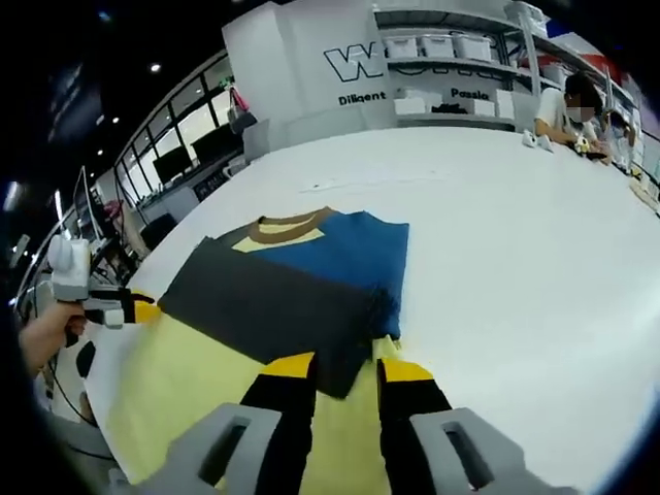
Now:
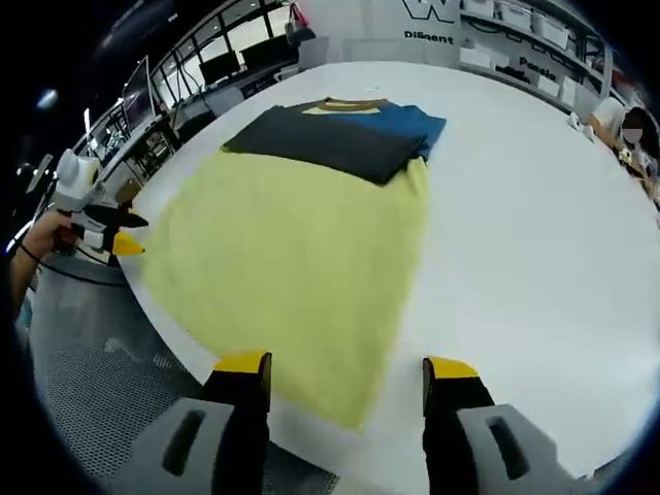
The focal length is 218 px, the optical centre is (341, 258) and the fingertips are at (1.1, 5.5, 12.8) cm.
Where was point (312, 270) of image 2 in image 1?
out of view
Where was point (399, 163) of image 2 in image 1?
[360, 353]
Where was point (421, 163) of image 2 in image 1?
[390, 345]
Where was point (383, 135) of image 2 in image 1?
[326, 288]
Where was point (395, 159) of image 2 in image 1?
[350, 347]
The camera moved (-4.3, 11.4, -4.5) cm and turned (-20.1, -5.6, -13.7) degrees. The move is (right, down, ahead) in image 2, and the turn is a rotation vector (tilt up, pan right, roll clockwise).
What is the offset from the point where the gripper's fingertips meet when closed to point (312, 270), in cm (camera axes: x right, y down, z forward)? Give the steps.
Match in image 1: out of view, so can't triangulate
Estimated depth ~ 15.8 cm
Right of the camera = (x - centre x) * depth / focal length = (312 - 341) * 15.8 / 218 = -2.1 cm
Down from the camera = (y - centre y) * depth / focal length = (270 - 258) * 15.8 / 218 = 0.9 cm
Offset = (right, down, depth) - fingertips = (-2.1, 0.9, 15.8) - (1.1, 5.5, 12.8) = (-3.2, -4.6, 3.0) cm
If I closed now, would that point be between the fingertips? no
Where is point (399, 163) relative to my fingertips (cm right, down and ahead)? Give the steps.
Match in image 1: (360, 353)
Lens distortion: too large to triangulate
Estimated depth ~ 19.9 cm
Right of the camera ~ 5.9 cm
Down from the camera ~ -9.5 cm
Offset = (right, down, depth) - fingertips = (5.9, -9.5, 19.9) - (1.1, 5.5, 12.8) = (4.8, -15.0, 7.1) cm
If I closed now, would that point be between the fingertips? no
